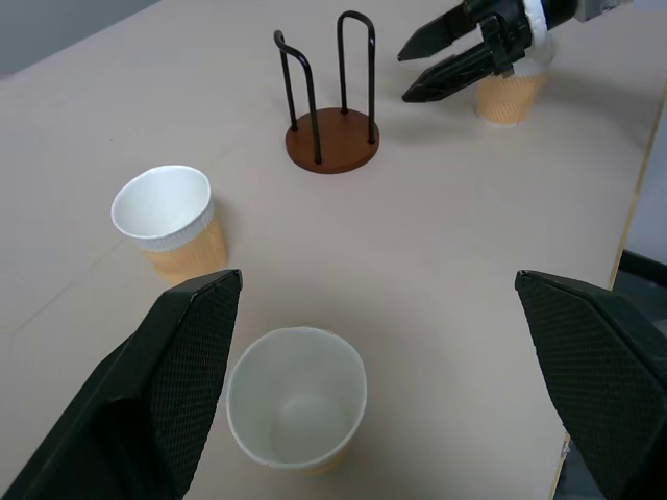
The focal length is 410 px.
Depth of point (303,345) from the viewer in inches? 9.2
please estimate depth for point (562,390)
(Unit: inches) 3.3
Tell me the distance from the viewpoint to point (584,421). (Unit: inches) 3.0
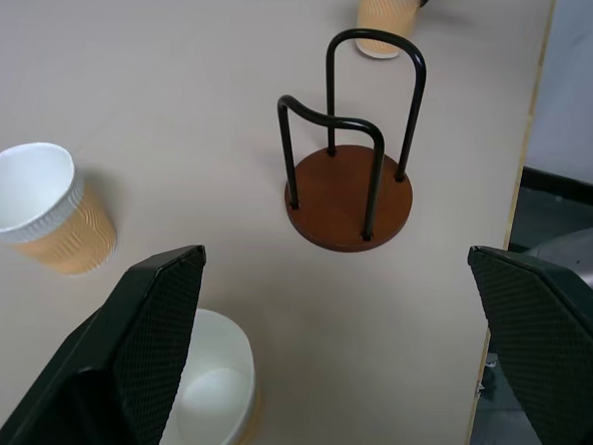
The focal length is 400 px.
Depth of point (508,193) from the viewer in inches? 13.0
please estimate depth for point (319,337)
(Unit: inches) 11.0
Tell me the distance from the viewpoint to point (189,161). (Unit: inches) 14.7
